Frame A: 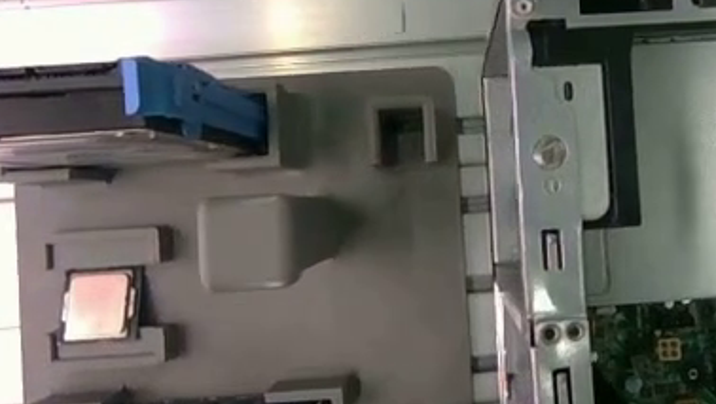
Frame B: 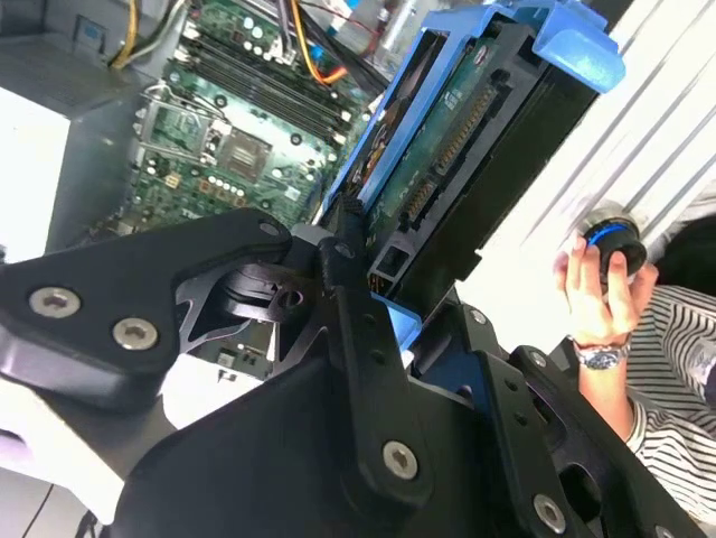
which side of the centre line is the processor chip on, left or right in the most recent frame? left
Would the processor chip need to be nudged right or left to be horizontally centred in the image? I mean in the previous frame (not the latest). right
